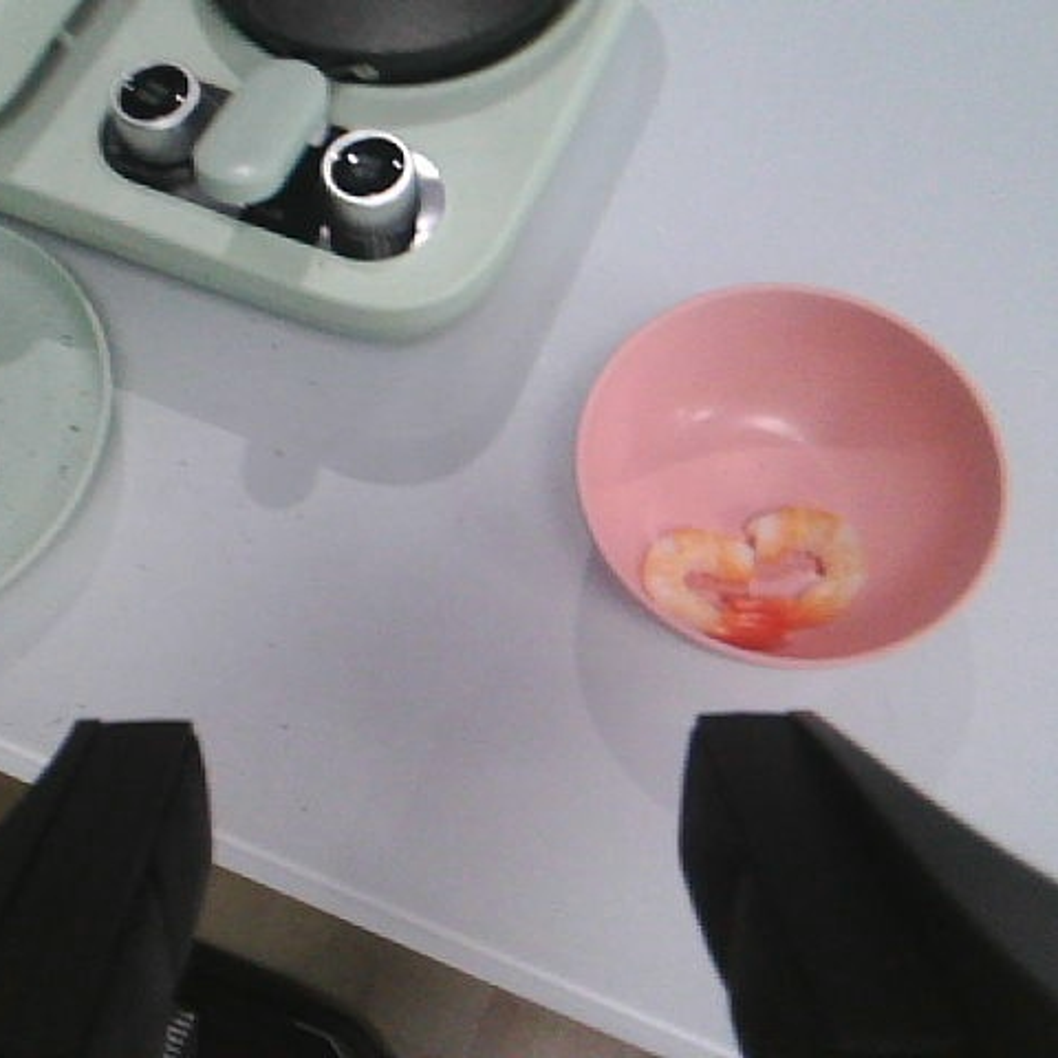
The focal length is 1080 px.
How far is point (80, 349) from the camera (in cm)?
43.2
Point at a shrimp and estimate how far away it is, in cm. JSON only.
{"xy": [757, 578], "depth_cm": 38.1}
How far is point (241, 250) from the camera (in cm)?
38.3
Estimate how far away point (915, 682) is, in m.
0.377
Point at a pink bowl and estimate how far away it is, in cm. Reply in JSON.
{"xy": [825, 397], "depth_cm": 39.1}
